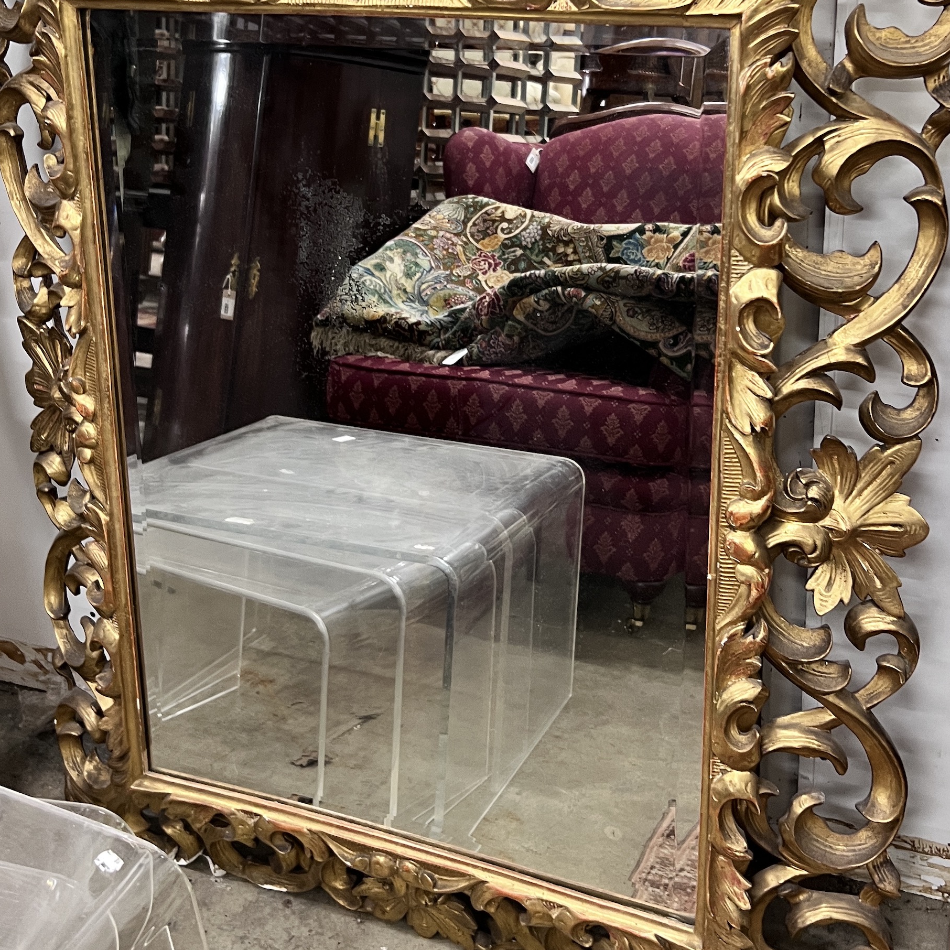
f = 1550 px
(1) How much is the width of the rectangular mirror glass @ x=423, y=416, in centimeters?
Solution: ~62.0 centimeters
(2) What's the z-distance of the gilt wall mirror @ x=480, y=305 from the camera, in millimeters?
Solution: ~1602 millimeters
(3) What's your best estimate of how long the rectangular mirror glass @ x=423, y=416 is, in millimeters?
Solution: ~907 millimeters
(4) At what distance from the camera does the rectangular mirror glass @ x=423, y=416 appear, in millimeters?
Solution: ~1643 millimeters
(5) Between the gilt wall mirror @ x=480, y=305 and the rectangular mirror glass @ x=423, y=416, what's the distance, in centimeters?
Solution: ~13.9 centimeters
